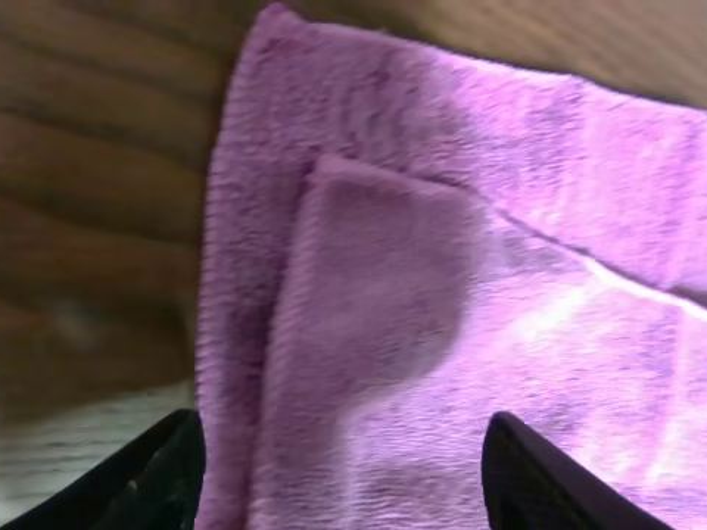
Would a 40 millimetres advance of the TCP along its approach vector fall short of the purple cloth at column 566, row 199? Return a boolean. True
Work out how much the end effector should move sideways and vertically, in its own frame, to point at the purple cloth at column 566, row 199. Right 73 millimetres / up 25 millimetres.
